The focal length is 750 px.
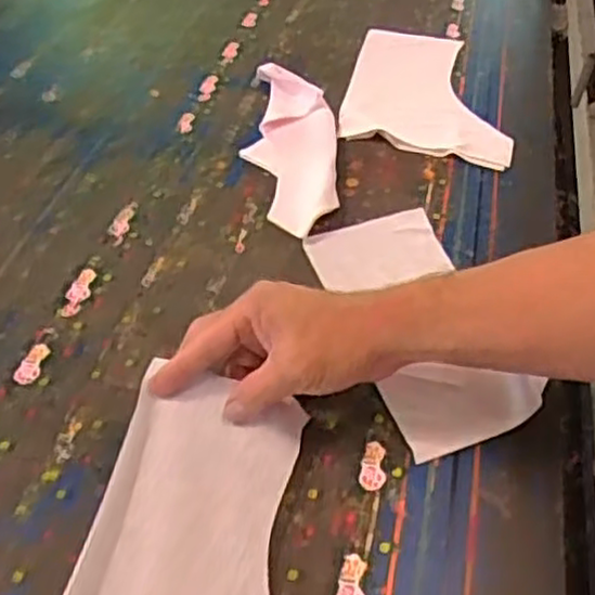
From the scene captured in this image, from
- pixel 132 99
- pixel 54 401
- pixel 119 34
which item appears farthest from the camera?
pixel 119 34

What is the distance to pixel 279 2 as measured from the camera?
963mm

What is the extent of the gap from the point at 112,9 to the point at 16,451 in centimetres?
62.8

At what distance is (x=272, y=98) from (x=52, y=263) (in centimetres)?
27.9

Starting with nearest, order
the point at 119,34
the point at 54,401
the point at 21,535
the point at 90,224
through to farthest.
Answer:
the point at 21,535 → the point at 54,401 → the point at 90,224 → the point at 119,34

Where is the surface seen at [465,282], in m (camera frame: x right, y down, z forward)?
(0.108, -0.010, 0.478)

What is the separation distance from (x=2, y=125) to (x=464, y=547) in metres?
0.603

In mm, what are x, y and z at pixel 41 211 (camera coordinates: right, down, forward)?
(-220, -79, 705)

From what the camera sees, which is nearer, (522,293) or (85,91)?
(522,293)

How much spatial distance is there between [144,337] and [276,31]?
48.8 centimetres

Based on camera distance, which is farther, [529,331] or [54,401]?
[54,401]

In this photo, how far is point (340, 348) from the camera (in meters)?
0.479

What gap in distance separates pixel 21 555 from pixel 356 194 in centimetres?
38.2

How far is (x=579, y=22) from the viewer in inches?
38.10

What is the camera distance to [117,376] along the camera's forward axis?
580 mm

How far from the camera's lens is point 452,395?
0.550 meters

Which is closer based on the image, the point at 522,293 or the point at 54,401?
the point at 522,293

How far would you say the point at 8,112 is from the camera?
0.811 meters

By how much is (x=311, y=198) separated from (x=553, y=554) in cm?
35.3

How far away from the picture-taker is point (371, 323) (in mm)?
476

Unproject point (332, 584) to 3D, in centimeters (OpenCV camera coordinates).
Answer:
(2.3, 16.6, 47.1)

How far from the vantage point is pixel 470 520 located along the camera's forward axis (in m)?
0.490

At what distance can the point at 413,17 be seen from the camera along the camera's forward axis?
96.0cm
